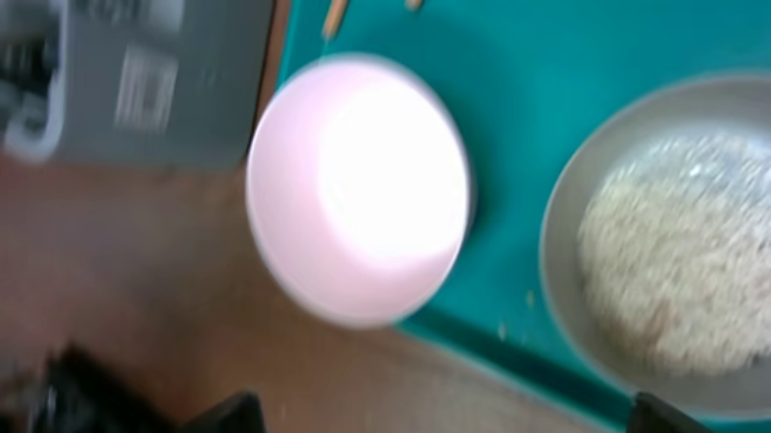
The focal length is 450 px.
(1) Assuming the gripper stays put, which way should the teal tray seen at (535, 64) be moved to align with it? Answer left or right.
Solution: Left.
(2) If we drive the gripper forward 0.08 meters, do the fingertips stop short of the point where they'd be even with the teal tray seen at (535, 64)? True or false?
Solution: True.
